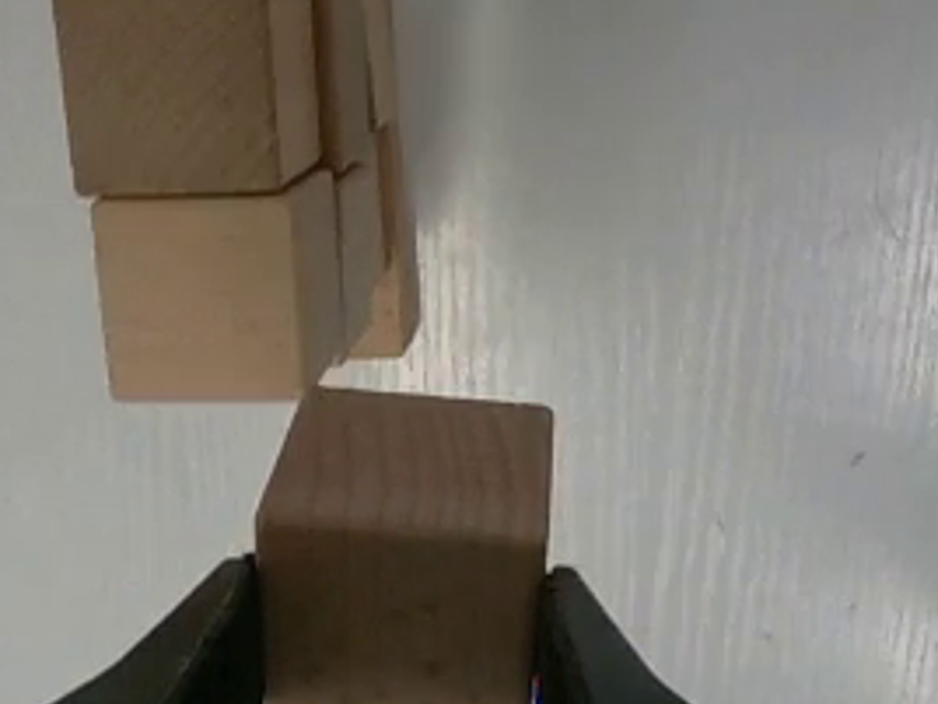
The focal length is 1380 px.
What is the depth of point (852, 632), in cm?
31.3
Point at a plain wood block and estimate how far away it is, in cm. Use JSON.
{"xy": [222, 288], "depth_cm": 19.4}
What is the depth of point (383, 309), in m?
0.29
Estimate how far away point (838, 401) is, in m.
0.30
